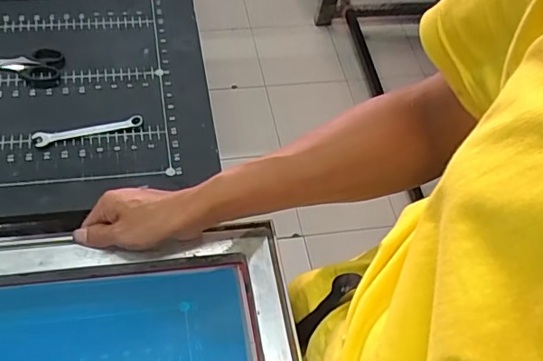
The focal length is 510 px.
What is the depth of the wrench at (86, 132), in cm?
59.8
